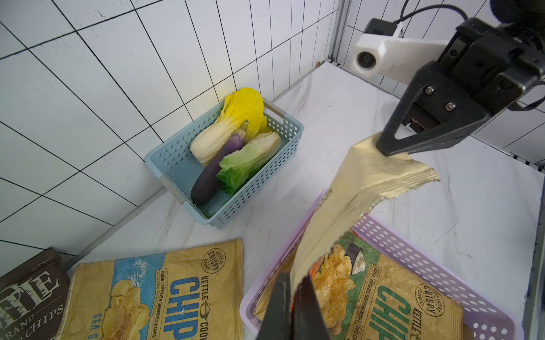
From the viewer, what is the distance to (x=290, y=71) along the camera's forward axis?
1.990 feet

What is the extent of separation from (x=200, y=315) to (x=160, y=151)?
305 mm

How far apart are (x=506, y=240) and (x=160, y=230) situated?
0.743 m

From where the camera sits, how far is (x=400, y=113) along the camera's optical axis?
0.169 meters

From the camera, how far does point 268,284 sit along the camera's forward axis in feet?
1.046

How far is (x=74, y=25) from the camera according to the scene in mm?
232

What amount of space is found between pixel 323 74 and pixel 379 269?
0.578 meters

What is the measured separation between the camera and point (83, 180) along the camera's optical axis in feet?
1.084

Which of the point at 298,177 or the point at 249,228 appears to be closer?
the point at 249,228

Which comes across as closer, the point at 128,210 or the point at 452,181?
the point at 128,210

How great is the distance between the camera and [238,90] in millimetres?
489

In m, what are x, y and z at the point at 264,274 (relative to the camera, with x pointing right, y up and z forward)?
(-0.027, -0.152, 0.299)

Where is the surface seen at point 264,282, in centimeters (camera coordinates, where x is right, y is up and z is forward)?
(-2.7, -16.7, 30.3)

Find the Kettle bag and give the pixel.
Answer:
[29,294]

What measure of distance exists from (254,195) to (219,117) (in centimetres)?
18.9

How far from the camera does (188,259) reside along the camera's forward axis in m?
0.366

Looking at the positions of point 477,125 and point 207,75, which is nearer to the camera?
point 477,125

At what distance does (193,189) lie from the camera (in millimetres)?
405
